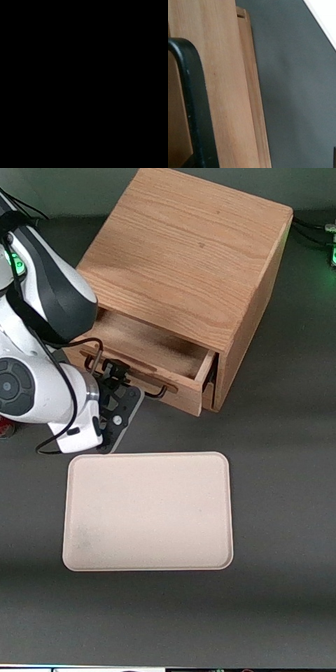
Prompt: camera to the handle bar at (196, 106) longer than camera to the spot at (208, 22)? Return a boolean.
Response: False

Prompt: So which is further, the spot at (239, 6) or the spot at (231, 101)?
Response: The spot at (239, 6)

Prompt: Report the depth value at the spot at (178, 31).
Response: 6.6 in

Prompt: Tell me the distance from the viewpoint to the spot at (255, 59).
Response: 16.6 in

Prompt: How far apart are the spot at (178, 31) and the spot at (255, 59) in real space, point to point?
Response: 10.4 in

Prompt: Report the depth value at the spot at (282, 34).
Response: 15.1 in

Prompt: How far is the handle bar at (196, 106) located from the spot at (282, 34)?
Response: 11.7 in

